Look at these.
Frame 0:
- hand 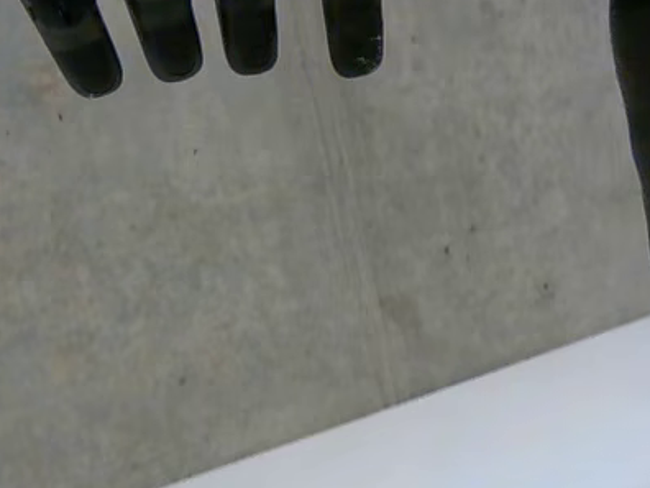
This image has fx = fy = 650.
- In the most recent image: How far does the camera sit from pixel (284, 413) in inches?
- 26.9 inches.
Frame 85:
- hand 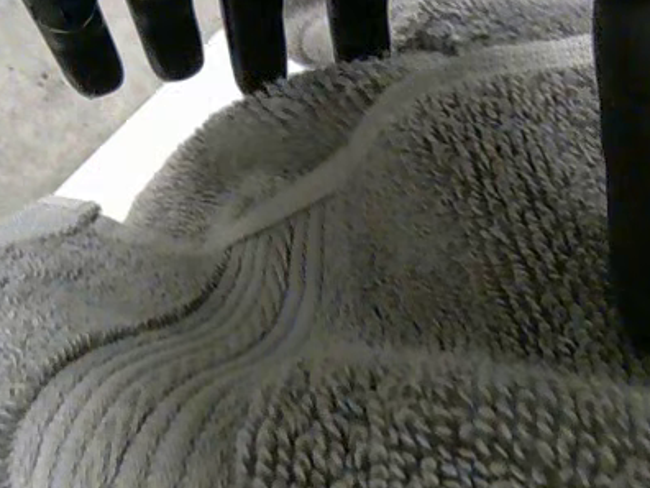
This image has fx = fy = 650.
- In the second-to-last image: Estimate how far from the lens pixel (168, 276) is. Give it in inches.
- 25.3 inches.
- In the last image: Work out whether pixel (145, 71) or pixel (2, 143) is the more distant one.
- Pixel (145, 71).
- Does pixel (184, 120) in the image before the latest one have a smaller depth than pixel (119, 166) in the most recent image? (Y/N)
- N.
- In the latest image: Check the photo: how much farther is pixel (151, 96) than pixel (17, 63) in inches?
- 3.8 inches.
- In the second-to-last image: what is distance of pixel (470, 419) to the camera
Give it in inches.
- 25.0 inches.
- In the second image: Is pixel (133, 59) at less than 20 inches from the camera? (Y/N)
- N.
